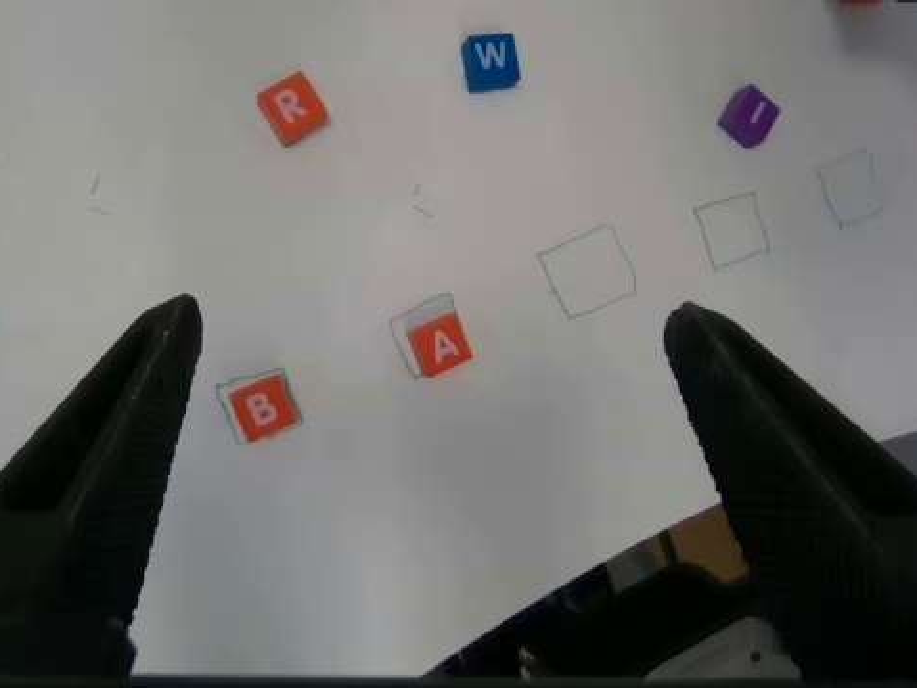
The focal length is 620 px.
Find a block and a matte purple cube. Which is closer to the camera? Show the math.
Block: at (291, 106), depth: about 34.9 cm
Matte purple cube: at (751, 114), depth: about 41.7 cm
Compare the depths: 34.9 < 41.7
Closer: block
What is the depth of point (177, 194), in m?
0.35
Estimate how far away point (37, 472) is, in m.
0.08
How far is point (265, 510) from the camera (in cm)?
36.2
